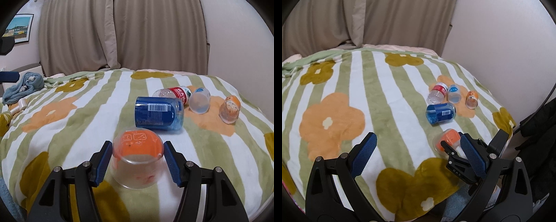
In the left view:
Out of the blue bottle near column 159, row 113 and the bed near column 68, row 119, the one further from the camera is the bed.
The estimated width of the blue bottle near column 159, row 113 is six centimetres.
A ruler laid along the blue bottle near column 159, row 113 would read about nine centimetres.
